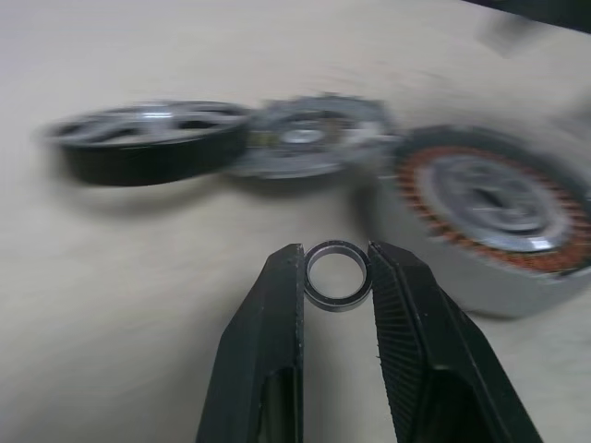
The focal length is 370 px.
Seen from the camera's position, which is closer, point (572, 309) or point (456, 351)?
point (456, 351)

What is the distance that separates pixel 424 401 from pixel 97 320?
10.6cm

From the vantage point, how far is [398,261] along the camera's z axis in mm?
81

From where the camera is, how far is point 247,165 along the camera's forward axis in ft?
0.526

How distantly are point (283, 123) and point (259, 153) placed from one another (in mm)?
28

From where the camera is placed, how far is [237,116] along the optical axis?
17.4 centimetres

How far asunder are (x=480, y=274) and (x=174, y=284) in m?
0.110

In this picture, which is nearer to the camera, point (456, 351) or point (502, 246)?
point (456, 351)

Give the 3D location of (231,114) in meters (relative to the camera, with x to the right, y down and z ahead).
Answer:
(-0.032, -0.053, 0.179)

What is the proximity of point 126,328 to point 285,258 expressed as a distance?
0.067 meters

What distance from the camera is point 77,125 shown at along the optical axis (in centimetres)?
15.8

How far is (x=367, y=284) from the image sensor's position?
9.8 cm

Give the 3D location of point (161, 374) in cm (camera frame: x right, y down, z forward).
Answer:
(-4.1, 4.6, 10.9)

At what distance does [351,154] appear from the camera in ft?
0.552

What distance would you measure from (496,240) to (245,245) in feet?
0.315

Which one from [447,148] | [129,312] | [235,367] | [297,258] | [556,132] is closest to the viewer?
[235,367]

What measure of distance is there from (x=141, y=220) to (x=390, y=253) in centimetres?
11.1

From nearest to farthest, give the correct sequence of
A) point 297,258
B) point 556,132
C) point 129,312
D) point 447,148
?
point 297,258
point 129,312
point 447,148
point 556,132

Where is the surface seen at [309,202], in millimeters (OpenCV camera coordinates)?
(7, -10, 174)

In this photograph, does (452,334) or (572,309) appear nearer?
(452,334)

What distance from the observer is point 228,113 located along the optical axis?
0.182 meters

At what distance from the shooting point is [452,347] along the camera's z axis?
0.062 meters

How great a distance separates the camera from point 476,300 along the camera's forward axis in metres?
0.135
